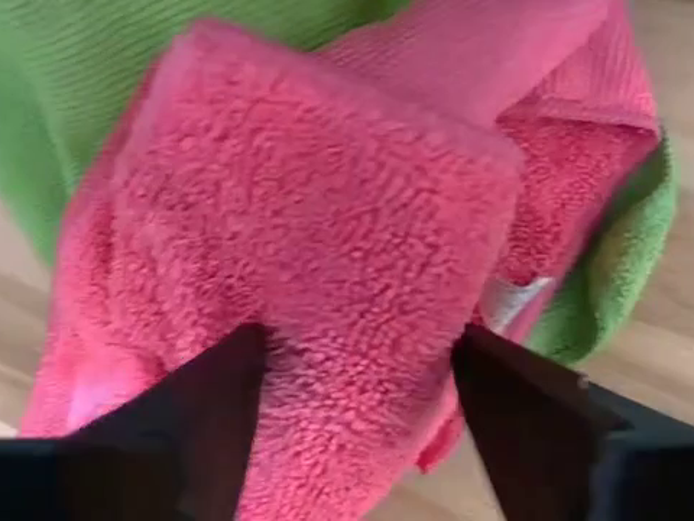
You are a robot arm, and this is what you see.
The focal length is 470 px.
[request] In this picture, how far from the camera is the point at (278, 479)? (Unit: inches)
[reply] 4.0 inches
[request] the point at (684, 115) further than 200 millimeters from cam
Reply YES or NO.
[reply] NO
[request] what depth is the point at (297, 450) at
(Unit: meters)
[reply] 0.100 meters
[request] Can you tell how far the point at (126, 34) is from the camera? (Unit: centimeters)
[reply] 10.7 centimeters
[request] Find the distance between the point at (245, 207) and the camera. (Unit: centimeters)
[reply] 9.3 centimeters
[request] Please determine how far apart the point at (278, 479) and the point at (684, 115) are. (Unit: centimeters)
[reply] 14.1 centimeters
